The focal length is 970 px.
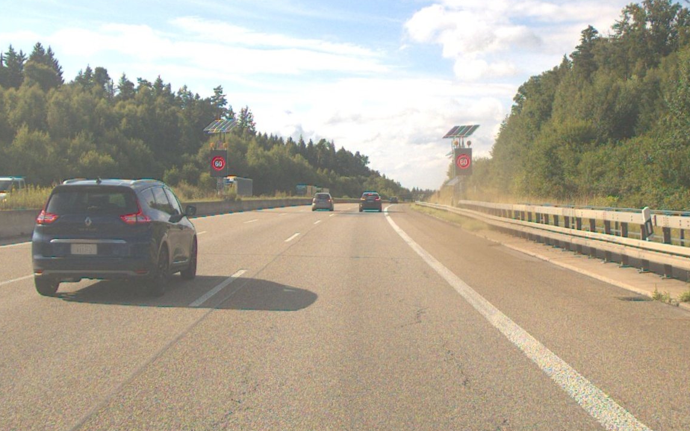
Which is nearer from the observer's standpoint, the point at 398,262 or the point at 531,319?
the point at 531,319

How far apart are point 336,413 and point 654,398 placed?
2.55m

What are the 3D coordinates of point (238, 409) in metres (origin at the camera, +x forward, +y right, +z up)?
(6.87, -0.74, -1.30)

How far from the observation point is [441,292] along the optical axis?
1546 cm

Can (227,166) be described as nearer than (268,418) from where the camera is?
No

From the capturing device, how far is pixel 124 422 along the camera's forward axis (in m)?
6.54

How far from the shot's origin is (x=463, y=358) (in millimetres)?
9294

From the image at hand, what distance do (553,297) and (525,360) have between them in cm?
603

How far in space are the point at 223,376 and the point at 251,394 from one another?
668 millimetres

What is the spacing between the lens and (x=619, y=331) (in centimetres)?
1110

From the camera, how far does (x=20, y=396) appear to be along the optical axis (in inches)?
292

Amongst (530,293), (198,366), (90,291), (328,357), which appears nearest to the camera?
(198,366)

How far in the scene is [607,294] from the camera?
1546 centimetres

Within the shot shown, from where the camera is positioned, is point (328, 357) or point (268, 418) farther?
point (328, 357)

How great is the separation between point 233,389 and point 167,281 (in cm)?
727

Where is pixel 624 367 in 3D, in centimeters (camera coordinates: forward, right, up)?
(866, 250, -129)

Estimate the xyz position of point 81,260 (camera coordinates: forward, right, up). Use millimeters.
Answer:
(11948, -3208, -521)

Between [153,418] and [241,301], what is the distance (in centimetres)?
720

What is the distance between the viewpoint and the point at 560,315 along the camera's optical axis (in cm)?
1259

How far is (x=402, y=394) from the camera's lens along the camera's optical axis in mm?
7430

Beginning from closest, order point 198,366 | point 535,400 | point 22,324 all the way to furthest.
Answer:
point 535,400 → point 198,366 → point 22,324

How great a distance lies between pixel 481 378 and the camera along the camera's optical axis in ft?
27.0

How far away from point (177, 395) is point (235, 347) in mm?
2297
